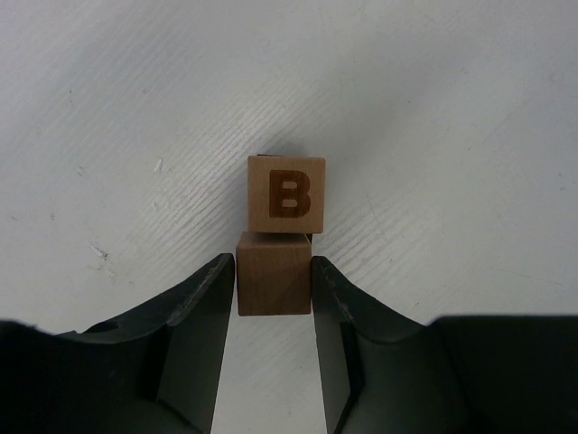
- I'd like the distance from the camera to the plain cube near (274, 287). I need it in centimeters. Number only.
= 13.9
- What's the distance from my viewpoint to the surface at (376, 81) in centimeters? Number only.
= 18.7
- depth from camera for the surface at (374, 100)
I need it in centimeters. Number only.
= 18.9
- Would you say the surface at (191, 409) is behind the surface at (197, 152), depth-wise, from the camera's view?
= No.
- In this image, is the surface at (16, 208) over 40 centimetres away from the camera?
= No.
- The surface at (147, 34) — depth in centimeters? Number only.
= 17.9
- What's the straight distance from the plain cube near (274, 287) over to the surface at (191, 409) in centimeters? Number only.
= 6.0
